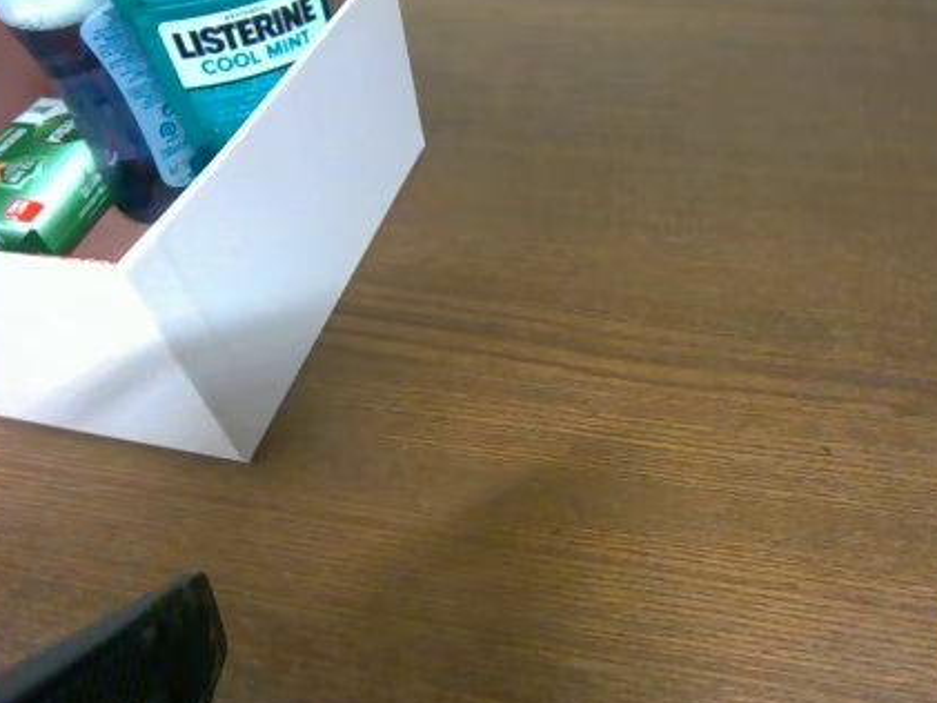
In the gripper frame, what is the left/right and up/down move toward the teal Listerine Cool Mint mouthwash at 225,7? 0.121 m to the left / 0.076 m up
how far away is the teal Listerine Cool Mint mouthwash at 225,7 from the camera in this shot approximately 0.250 m
